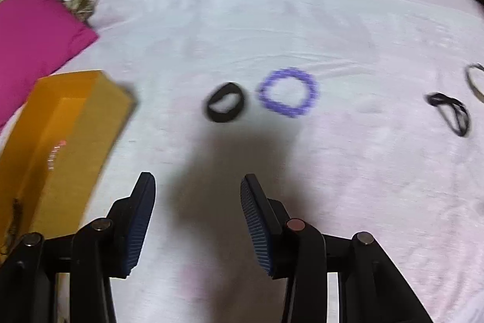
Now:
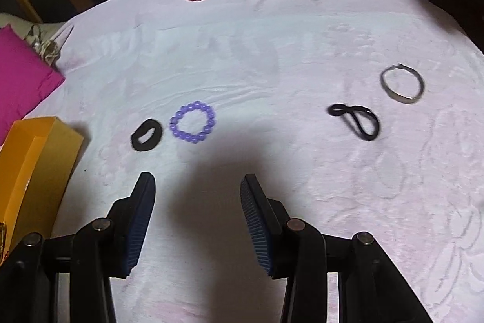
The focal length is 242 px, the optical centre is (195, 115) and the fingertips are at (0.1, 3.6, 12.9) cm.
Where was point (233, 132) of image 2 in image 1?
[339, 109]
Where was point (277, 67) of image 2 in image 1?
[372, 43]
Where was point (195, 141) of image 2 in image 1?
[294, 115]
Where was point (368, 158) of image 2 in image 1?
[462, 154]
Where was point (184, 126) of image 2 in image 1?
[277, 95]
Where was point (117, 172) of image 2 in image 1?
[182, 147]
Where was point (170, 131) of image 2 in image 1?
[257, 100]
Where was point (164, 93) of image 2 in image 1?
[241, 54]
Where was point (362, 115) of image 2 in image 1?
[458, 108]
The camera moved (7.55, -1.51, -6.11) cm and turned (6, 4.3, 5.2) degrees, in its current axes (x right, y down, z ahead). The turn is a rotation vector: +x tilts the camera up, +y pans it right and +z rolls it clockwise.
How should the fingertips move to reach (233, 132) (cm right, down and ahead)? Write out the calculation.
Same point in image 1: (339, 109)
Lens distortion: too large to triangulate
Depth ≈ 26.7 cm
Right of the camera ≈ 4.3 cm
Down from the camera ≈ 2.0 cm
From the fingertips = (right, down, depth) - fingertips = (4.3, 2.0, 26.7) - (0.1, 3.6, 12.9) = (4.2, -1.6, 13.8) cm
Between the fingers? no
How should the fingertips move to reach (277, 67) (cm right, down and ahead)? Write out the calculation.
Same point in image 1: (372, 43)
Lens distortion: too large to triangulate
Depth ≈ 31.2 cm
Right of the camera ≈ 11.3 cm
Down from the camera ≈ -6.5 cm
From the fingertips = (right, down, depth) - fingertips = (11.3, -6.5, 31.2) - (0.1, 3.6, 12.9) = (11.2, -10.1, 18.3) cm
Between the fingers? no
